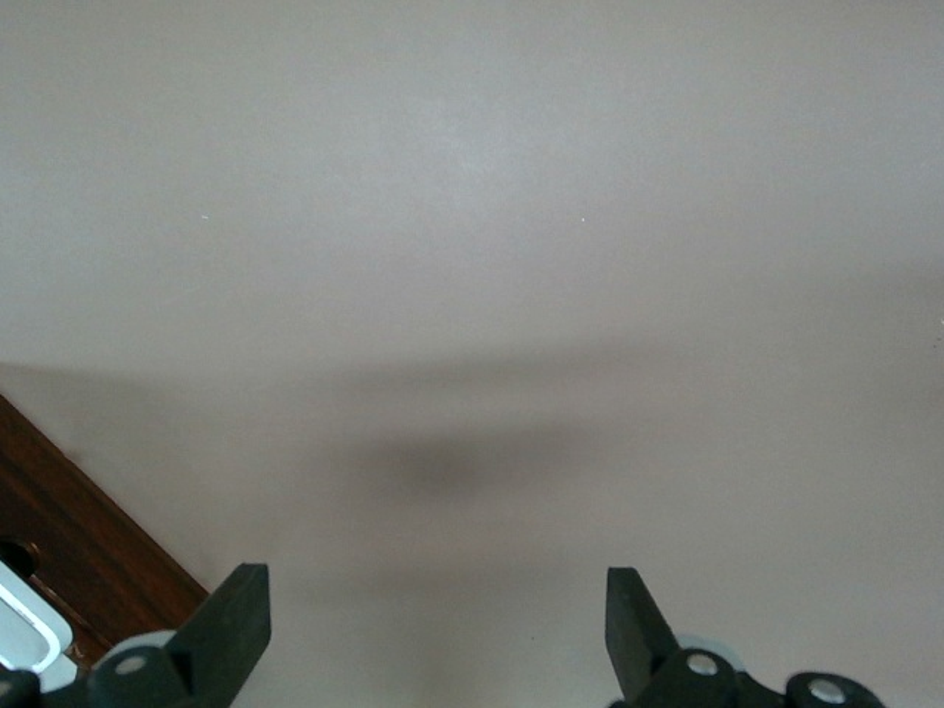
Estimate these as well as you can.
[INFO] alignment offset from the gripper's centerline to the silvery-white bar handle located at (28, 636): 30.5cm left, 18.1cm down
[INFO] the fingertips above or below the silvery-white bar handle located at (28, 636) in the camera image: above
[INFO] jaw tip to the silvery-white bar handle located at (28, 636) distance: 41.6cm
